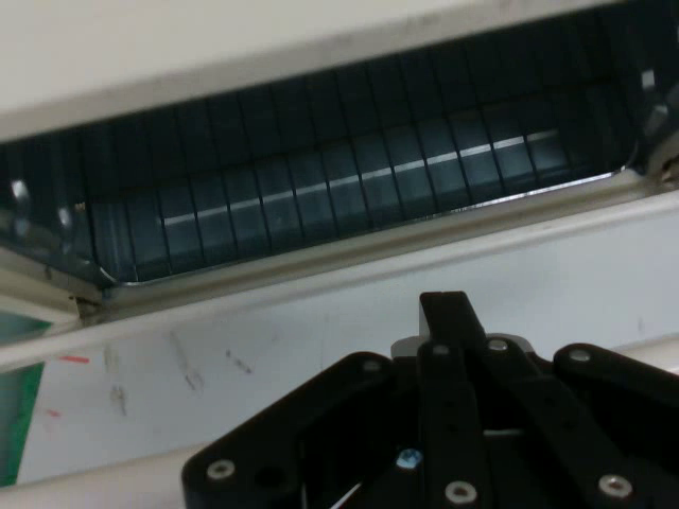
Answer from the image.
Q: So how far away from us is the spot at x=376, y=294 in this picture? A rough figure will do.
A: 50 centimetres
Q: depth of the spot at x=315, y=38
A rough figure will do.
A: 18 centimetres
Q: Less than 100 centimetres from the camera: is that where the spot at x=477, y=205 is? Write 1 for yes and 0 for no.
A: 1
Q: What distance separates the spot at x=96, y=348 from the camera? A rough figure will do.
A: 51 centimetres
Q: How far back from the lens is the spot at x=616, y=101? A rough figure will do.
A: 46 centimetres
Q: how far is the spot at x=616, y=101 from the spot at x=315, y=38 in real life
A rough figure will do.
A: 34 centimetres
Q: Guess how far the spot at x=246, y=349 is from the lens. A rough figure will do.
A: 50 centimetres
